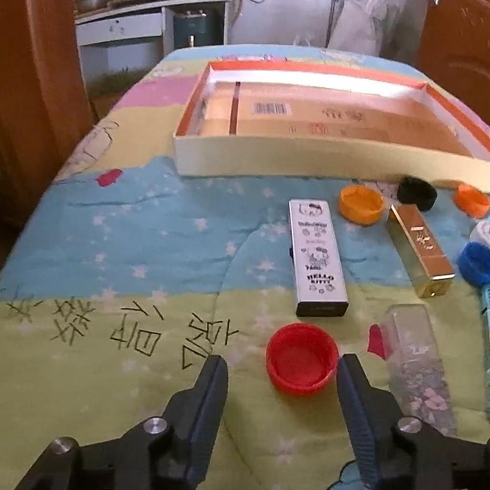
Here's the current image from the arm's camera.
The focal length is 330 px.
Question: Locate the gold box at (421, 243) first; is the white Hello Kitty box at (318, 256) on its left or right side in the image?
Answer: Left.

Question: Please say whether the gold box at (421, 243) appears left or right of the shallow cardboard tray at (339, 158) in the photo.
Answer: Right.

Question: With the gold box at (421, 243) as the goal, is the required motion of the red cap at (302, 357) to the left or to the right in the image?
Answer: Right.

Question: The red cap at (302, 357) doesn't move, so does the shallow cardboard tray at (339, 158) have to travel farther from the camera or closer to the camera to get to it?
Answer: Closer.

